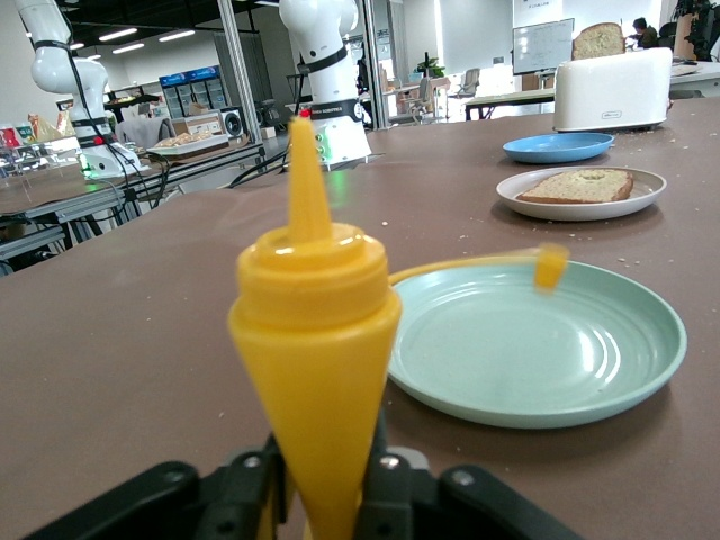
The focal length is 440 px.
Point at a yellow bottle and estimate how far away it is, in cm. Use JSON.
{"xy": [316, 309], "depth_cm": 8.7}
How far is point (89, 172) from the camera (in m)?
1.56
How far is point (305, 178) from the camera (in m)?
0.09
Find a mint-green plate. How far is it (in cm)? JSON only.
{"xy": [493, 351], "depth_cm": 29.8}
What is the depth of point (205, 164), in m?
1.82
